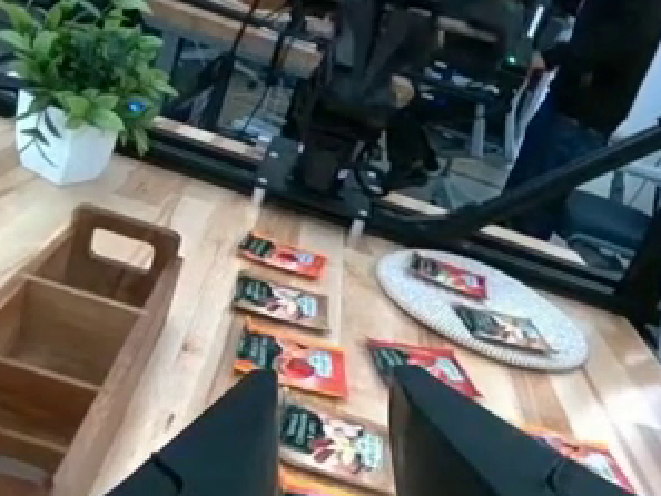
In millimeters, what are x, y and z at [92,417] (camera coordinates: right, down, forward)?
(-100, 71, 293)

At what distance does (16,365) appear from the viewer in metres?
0.31

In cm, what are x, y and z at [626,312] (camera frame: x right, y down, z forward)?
(31.7, 7.1, 80.0)

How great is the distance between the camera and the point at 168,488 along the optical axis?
0.220 feet

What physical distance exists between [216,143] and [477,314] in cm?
38.7

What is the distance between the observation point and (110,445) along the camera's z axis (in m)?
0.35

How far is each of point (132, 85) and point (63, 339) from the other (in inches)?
11.59

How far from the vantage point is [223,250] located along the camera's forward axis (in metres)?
0.61

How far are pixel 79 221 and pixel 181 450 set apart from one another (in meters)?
0.39

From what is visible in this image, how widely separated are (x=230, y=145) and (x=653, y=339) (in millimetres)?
508

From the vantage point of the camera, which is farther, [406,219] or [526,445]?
[406,219]

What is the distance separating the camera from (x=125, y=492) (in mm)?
66

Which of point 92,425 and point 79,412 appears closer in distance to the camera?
point 92,425

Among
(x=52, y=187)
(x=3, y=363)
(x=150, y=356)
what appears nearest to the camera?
(x=3, y=363)

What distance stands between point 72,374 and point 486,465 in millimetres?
347

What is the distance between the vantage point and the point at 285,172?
77.9cm

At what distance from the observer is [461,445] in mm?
79

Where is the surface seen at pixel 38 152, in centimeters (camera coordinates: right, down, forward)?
(-25.2, -8.2, 60.7)

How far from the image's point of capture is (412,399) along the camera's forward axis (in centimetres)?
9.3

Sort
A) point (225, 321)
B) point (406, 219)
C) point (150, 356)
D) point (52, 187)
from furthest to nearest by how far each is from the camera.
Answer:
point (406, 219) → point (52, 187) → point (225, 321) → point (150, 356)

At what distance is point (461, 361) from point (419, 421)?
0.49 meters

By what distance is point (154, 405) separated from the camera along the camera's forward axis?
39.3 cm

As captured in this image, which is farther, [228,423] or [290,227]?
[290,227]
